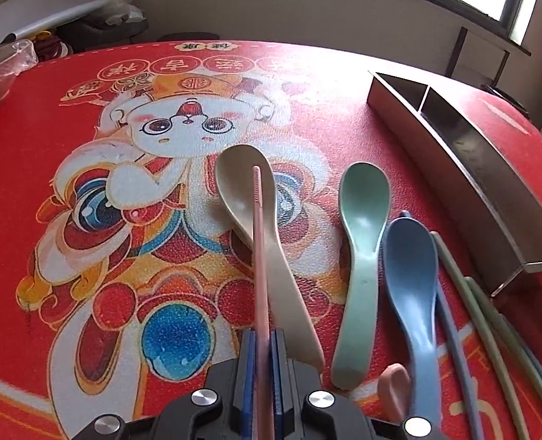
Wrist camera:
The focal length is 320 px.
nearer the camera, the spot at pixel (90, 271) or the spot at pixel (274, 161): the spot at pixel (90, 271)
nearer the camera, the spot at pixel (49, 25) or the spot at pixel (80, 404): the spot at pixel (80, 404)
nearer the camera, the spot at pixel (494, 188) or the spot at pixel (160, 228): the spot at pixel (160, 228)
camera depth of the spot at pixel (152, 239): 0.172 m
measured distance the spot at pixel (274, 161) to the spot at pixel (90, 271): 0.151 m
